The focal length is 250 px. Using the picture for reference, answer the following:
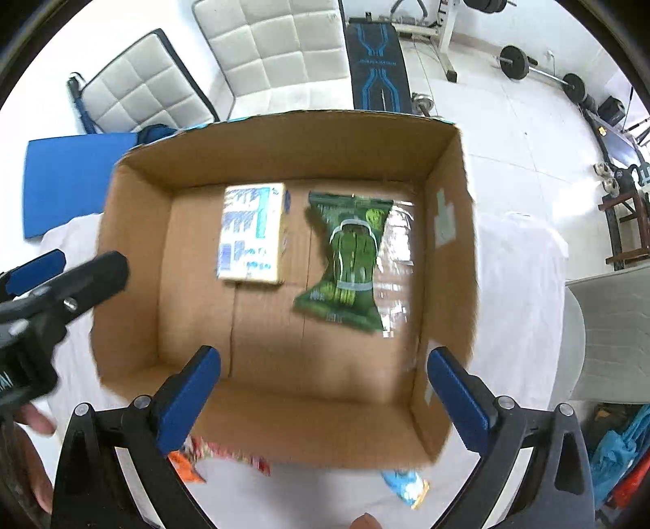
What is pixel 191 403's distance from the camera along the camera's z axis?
0.243 feet

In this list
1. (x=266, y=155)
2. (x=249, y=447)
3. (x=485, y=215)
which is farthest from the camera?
(x=485, y=215)

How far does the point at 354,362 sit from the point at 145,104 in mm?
950

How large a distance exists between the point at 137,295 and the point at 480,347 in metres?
0.410

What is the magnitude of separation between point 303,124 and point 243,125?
1.97 inches

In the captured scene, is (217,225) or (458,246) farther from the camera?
(217,225)

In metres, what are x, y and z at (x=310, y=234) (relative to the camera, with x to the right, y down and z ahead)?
(-0.014, -0.044, 0.266)

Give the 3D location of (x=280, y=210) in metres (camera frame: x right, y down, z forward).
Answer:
(-0.041, -0.061, 0.229)

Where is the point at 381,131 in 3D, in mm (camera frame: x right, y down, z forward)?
(47, -116, 174)

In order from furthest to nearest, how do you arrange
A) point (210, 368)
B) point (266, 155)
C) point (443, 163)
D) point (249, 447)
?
point (266, 155) → point (443, 163) → point (249, 447) → point (210, 368)

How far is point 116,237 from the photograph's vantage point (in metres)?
0.209

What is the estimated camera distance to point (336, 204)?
230 mm

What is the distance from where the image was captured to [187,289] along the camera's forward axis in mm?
281

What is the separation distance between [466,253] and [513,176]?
127.1 centimetres

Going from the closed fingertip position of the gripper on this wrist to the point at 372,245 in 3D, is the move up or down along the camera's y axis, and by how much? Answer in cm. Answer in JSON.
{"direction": "up", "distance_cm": 6.4}

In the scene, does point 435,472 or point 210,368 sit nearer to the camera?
point 210,368

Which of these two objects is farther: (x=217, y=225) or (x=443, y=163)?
(x=217, y=225)

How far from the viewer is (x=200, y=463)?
10.34 inches

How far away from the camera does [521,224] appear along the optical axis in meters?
0.241

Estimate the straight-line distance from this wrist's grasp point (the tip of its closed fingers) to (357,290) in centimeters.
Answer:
8.9

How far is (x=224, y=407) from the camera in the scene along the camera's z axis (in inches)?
8.04

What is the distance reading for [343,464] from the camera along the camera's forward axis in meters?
0.138

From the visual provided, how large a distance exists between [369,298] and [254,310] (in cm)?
13.1

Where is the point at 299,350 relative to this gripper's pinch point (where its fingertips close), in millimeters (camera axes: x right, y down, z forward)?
(-26, 43, 129)

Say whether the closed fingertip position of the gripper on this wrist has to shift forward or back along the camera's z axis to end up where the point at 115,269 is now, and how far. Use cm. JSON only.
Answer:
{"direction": "back", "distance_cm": 4.6}

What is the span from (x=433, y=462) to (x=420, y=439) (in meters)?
0.033

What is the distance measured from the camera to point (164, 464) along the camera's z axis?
3.9 cm
